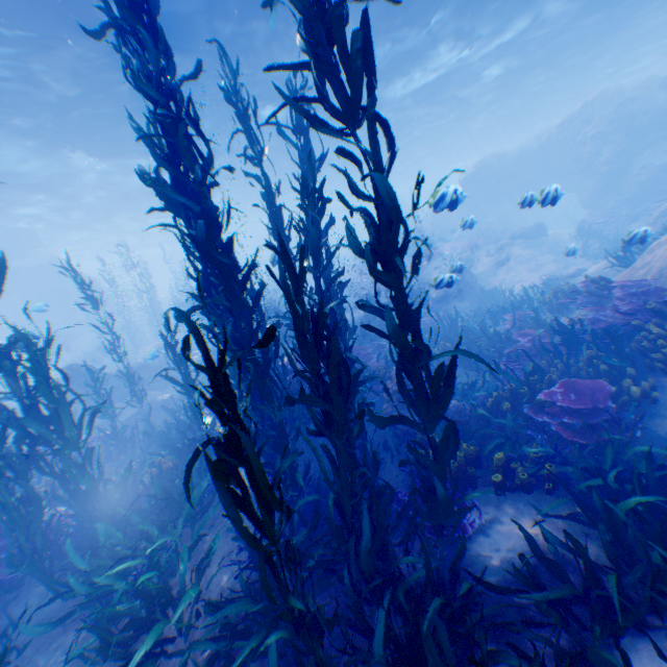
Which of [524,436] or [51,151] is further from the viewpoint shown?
[51,151]

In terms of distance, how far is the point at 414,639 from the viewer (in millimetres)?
3309

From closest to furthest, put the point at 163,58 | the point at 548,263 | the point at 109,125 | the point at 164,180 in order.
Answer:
1. the point at 163,58
2. the point at 164,180
3. the point at 109,125
4. the point at 548,263

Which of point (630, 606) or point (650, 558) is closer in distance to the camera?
point (630, 606)

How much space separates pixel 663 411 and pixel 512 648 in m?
5.34

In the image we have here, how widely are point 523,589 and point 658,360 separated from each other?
18.1ft

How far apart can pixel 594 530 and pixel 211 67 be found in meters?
18.4

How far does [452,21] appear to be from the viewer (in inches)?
582

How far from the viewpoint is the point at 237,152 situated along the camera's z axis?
23.7 meters

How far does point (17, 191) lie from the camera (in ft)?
67.6

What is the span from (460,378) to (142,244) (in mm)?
54911

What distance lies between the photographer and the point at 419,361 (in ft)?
12.1

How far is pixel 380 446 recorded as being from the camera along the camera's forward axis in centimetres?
690

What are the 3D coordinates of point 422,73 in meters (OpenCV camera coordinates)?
(5.07, -14.79, 18.97)

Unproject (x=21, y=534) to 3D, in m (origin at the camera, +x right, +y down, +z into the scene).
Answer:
(-4.75, 3.05, 5.08)

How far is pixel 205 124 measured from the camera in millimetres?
18359

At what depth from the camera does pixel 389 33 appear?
14500 mm

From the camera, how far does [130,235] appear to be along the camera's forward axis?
4194cm

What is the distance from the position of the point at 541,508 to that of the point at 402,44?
19284mm

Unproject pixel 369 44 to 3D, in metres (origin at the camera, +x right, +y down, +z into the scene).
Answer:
(0.34, -2.76, 3.19)

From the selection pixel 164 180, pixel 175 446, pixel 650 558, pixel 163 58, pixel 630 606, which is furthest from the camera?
pixel 175 446

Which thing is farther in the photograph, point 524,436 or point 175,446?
point 175,446

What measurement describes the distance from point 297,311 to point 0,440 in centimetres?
556
